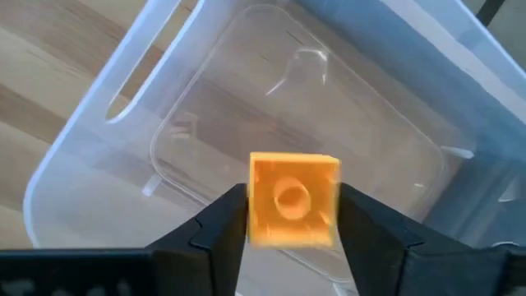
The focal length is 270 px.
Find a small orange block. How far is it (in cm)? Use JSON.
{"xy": [294, 178], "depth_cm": 9.5}
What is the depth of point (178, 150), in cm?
16.2
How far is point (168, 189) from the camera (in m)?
0.165
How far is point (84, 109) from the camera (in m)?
0.148
